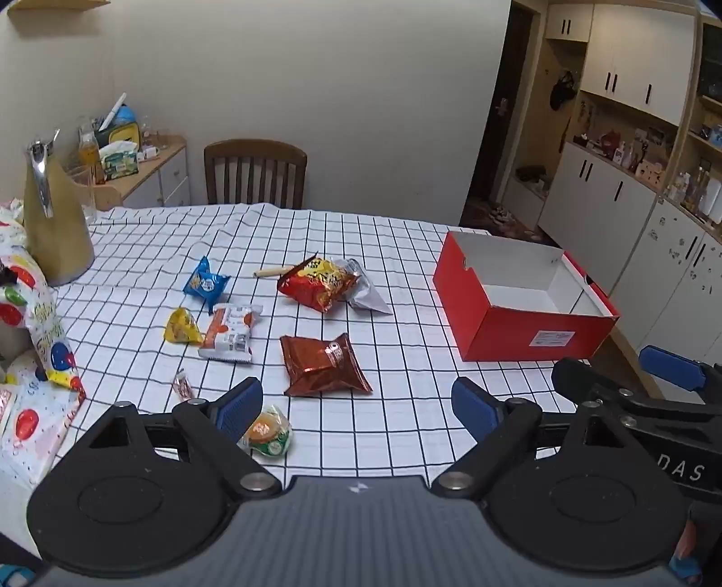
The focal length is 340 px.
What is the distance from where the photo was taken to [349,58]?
108.8 cm

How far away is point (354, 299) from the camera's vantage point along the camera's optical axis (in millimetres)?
532

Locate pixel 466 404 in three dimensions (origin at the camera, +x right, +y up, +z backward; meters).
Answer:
(0.043, -0.040, -0.124)

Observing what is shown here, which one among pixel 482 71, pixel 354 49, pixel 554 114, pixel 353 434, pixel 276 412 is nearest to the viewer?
pixel 276 412

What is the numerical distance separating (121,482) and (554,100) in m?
3.637

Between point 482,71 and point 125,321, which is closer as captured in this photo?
point 125,321

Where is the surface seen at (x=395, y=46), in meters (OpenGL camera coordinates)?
(0.150, 1.020, -1.068)

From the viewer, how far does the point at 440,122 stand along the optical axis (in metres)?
1.305

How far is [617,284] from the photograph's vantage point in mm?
1731

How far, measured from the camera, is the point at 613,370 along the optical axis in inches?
63.20

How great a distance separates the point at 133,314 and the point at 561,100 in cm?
353.1

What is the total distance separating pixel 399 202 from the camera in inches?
60.86

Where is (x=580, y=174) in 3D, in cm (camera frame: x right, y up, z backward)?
(167.6, 95.1, -201.3)

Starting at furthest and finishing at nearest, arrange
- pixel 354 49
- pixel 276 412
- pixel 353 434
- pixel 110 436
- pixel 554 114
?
1. pixel 554 114
2. pixel 354 49
3. pixel 353 434
4. pixel 276 412
5. pixel 110 436

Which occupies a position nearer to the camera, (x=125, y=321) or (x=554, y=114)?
(x=125, y=321)

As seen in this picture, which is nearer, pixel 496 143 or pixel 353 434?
pixel 353 434

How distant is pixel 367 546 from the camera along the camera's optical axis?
0.142 feet

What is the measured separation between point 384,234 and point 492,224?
2477 mm

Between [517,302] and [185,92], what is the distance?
139.2cm

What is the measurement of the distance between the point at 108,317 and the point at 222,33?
117.8 cm

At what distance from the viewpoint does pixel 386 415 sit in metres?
0.405

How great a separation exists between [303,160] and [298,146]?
15.9 centimetres

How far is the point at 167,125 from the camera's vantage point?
1117mm
